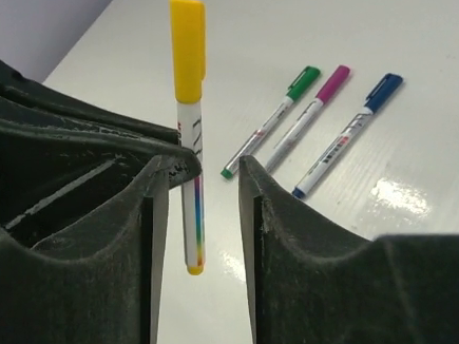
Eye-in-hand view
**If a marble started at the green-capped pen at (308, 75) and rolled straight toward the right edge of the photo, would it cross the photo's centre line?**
no

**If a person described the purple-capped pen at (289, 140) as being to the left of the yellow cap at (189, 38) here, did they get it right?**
no

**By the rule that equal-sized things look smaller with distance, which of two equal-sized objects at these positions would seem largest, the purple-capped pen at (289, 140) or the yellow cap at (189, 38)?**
the yellow cap

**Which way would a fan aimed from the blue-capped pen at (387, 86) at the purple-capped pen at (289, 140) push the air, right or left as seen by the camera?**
left

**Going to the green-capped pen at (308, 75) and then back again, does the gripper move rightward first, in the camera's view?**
yes

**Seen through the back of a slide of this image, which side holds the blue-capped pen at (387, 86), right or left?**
left

